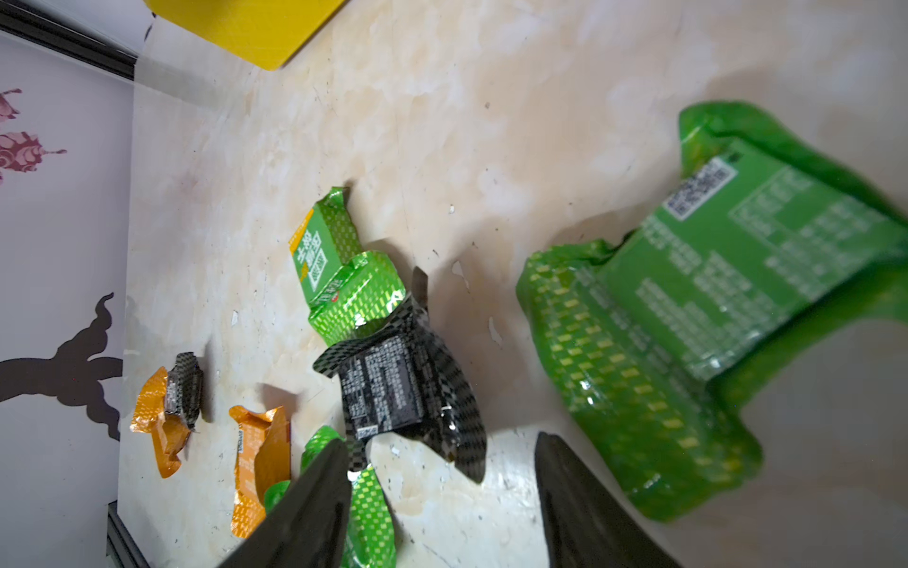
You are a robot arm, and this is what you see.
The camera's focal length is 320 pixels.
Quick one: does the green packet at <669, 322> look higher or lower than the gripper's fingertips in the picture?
Higher.
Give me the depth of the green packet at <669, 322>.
76 millimeters.
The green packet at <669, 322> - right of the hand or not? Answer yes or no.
Yes.
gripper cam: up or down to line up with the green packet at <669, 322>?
Up.
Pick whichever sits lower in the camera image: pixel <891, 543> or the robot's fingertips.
Pixel <891, 543>.
